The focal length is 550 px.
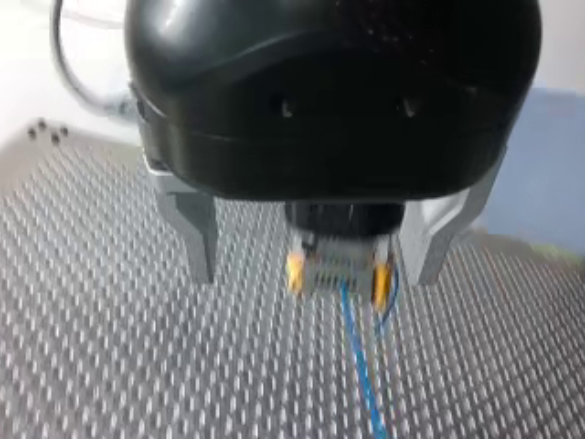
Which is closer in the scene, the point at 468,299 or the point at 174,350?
the point at 174,350

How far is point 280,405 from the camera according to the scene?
0.436 m

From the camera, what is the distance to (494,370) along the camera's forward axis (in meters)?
0.544

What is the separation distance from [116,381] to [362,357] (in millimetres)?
217

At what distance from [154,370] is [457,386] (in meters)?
0.272

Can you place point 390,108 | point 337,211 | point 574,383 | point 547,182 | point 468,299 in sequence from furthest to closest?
point 547,182, point 468,299, point 574,383, point 337,211, point 390,108

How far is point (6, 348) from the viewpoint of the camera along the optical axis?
41.6 cm

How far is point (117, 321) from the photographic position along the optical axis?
1.543ft

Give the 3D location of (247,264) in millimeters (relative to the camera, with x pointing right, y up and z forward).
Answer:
(-48, -48, 588)

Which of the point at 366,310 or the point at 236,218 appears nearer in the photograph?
the point at 366,310

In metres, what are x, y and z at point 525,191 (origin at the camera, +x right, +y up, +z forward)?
(0.464, 0.056, 1.140)

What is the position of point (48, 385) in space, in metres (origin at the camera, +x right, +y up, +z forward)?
(-0.178, -0.121, 0.398)

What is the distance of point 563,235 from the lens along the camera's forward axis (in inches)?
44.15

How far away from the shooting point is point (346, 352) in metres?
0.509

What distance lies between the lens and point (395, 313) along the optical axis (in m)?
0.580

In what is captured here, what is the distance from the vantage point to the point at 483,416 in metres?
0.486

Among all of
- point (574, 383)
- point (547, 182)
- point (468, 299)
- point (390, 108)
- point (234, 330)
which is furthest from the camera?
point (547, 182)

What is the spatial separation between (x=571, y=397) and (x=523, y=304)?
0.465 ft

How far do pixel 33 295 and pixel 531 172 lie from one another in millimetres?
978

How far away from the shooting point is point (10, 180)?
0.612 m

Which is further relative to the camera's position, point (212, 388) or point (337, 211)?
point (212, 388)

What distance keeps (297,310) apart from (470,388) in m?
0.173

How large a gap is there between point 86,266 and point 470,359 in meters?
0.381
